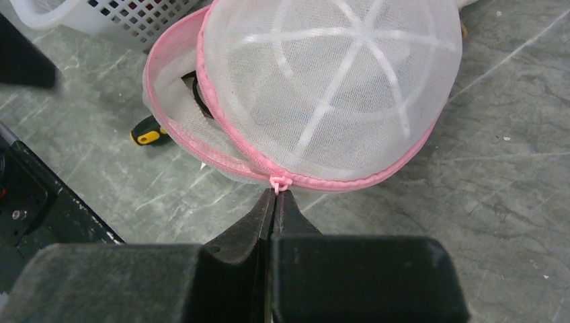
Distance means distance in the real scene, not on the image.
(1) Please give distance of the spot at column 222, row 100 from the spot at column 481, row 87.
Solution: 205 millimeters
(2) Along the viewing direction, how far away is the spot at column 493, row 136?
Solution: 218 millimeters
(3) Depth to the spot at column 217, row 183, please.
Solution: 273 millimeters
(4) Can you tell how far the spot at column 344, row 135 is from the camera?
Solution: 146 millimeters
